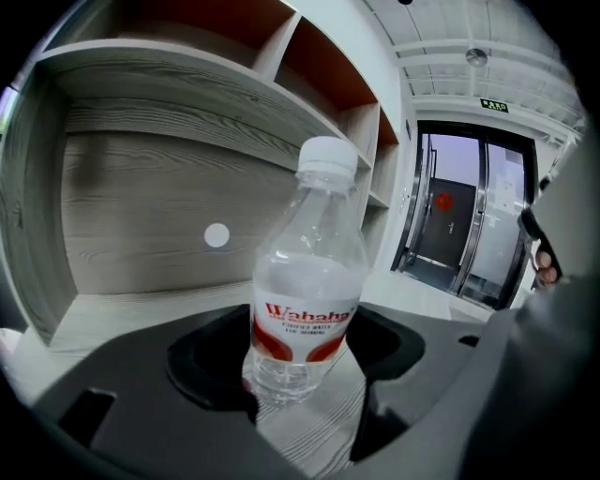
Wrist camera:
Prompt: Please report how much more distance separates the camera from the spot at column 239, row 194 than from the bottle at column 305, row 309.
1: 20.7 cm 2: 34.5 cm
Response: 1

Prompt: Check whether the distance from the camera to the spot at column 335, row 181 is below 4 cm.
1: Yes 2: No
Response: 2

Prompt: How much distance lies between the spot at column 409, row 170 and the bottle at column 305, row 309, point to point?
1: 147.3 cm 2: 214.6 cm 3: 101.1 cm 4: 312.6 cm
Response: 2

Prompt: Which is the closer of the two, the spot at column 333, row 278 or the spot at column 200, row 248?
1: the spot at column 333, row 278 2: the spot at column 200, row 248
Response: 1

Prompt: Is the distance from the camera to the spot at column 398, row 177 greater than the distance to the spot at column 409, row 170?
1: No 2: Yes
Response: 1

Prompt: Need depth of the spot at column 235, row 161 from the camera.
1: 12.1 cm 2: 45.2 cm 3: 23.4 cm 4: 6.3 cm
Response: 3

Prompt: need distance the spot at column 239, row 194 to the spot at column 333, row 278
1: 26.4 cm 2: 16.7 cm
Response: 1

